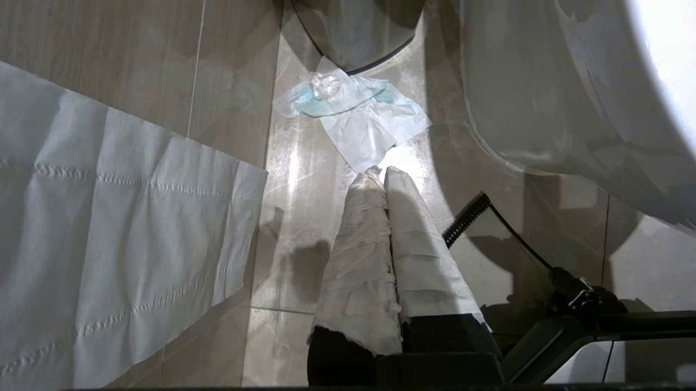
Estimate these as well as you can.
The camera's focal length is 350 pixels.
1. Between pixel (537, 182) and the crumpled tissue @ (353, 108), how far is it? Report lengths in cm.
Looks like 36.5 cm.
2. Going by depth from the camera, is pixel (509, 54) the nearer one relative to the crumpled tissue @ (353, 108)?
yes
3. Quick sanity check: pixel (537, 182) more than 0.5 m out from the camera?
yes
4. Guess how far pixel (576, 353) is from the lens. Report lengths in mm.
372 mm.
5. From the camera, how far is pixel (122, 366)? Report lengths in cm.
That's 14.4 cm.
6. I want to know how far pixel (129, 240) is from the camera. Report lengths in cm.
The camera is 14.1 cm from pixel (129, 240).
